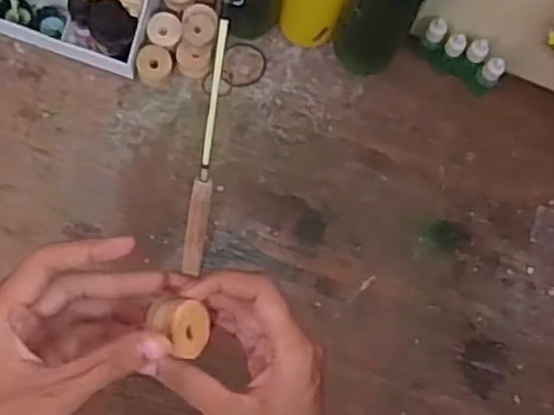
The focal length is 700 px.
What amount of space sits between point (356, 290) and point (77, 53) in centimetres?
35.7

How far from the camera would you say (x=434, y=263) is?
2.331ft

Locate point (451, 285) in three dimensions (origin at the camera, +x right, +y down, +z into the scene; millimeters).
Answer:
(177, 80, 705)

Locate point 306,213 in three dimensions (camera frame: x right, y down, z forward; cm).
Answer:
(3.0, 0.8, 71.2)

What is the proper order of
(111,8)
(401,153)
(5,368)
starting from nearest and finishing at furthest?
(5,368) → (111,8) → (401,153)

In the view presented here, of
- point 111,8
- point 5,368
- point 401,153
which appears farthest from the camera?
point 401,153

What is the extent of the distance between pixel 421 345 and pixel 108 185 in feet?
1.139

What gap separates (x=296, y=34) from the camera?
0.733 meters

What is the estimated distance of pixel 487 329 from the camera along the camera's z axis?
27.46 inches

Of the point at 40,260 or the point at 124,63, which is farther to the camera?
the point at 124,63

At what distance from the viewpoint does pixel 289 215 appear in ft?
2.332

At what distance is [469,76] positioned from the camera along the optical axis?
29.22 inches

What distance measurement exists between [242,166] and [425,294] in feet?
0.734

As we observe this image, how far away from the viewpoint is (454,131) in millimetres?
747

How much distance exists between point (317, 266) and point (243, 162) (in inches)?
5.01

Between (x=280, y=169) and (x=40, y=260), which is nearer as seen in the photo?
(x=40, y=260)

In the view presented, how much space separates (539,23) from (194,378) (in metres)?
0.479

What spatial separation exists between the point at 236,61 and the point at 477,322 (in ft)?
1.173

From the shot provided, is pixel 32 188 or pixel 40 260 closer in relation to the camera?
pixel 40 260

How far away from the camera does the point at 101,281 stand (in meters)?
0.398

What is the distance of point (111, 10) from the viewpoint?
668 millimetres

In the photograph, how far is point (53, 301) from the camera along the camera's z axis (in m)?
0.382

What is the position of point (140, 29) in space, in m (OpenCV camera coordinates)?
(-0.129, -0.165, 0.704)
